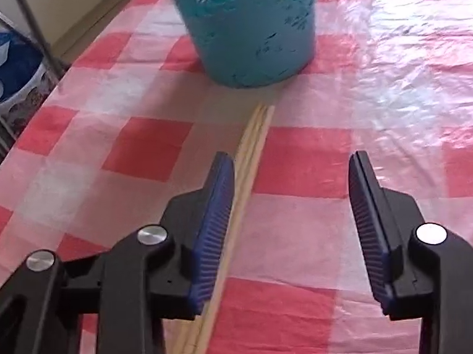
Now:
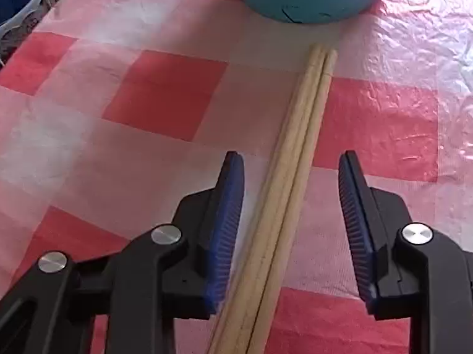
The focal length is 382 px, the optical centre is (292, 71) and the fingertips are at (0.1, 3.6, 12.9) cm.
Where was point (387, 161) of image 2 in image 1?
[309, 185]
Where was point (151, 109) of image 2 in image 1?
[137, 160]
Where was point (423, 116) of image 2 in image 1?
[339, 150]
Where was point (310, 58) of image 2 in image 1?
[253, 113]
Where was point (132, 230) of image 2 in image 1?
[121, 235]
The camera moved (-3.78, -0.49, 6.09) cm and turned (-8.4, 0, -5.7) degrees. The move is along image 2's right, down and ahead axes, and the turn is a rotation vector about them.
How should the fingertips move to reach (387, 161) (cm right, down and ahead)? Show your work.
In image 1: (309, 185)
Lens distortion: small
Without the rotation = (309, 185) rotated by (8.4, 0, 5.7) degrees = (300, 127)
Shift in x = 300 - 387 = -87 px
Pixels from centre = 300 - 292 = 8 px
Depth = (focal length · move right - pixels from centre · move ahead) / shift = (382 · (-3.78) - 8 · 6.09) / (-87) = (-1443.96 - 48.72) / (-87) = -1492.68 / (-87) = 17.2 cm
Right of the camera ≈ 4.5 cm
Down from the camera ≈ 4.2 cm
From the fingertips = (right, down, depth) - fingertips = (4.5, 4.2, 17.2) - (0.1, 3.6, 12.9) = (4.4, 0.6, 4.3) cm
Would closing now pinch that exact spot? no
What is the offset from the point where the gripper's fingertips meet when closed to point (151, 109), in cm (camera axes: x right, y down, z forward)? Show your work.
In image 1: (137, 160)
Lens distortion: too large to triangulate
Depth by eye ≈ 18.9 cm
Right of the camera ≈ -7.3 cm
Down from the camera ≈ 2.0 cm
From the fingertips = (right, down, depth) - fingertips = (-7.3, 2.0, 18.9) - (0.1, 3.6, 12.9) = (-7.4, -1.6, 6.0) cm
Would closing now pinch that exact spot? no
